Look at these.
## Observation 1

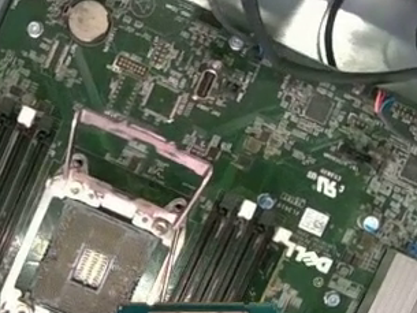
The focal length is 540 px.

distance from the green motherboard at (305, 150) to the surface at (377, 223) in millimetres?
52
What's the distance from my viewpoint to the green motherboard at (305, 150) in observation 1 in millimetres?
282
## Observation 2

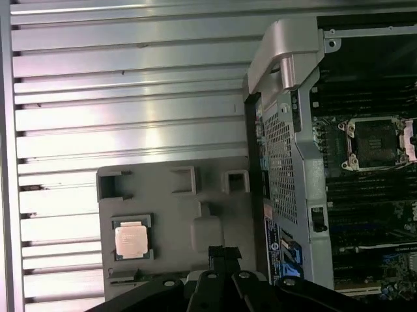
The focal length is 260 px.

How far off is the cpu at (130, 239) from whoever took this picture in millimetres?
347
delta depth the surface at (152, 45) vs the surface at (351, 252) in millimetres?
82
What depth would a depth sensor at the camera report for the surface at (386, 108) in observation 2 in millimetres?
363
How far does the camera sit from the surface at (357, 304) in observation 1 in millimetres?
288
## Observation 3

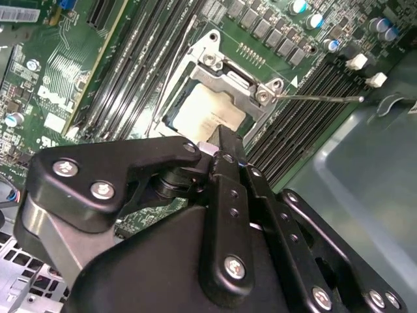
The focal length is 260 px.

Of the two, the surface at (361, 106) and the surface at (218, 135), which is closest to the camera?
surface at (218, 135)
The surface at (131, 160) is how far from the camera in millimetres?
87
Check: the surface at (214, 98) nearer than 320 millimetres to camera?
Yep.
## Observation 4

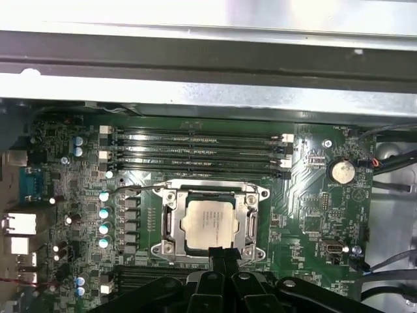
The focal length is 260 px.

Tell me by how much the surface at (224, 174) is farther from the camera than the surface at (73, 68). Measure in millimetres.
153
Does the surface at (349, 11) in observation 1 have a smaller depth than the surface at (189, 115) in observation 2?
Yep.
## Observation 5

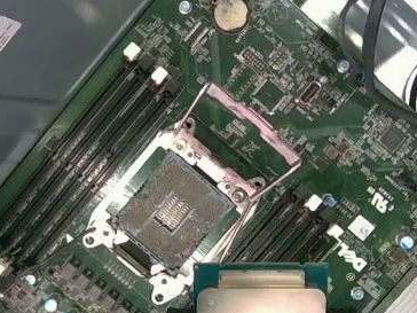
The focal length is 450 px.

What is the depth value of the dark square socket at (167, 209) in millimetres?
281
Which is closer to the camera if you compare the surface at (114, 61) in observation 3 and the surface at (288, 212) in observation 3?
surface at (288, 212) in observation 3
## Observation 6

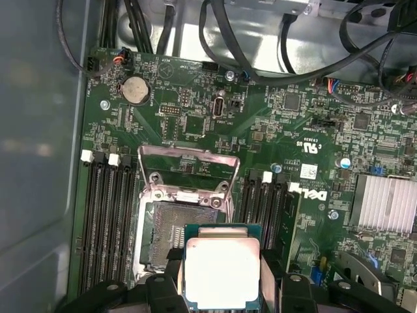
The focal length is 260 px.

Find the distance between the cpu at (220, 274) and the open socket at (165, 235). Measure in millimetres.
80
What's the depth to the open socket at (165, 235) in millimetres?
211
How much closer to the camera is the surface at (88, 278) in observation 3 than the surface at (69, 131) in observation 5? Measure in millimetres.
227
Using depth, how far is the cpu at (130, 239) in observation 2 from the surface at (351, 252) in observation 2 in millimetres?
277
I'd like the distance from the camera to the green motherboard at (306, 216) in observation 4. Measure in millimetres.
233
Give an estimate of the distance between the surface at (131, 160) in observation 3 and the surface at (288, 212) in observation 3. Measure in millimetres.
62
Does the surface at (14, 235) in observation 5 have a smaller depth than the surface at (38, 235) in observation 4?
Nope.
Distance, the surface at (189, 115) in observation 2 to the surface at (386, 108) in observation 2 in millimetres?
281
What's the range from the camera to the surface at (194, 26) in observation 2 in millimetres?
382
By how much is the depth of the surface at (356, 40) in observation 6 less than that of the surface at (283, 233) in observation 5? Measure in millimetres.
61
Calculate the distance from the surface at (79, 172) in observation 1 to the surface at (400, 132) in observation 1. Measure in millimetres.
160
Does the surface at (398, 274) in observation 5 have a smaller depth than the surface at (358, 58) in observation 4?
Nope.
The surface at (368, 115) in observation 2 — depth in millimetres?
363
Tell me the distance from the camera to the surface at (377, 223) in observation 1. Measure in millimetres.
280
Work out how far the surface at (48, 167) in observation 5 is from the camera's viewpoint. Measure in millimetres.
284
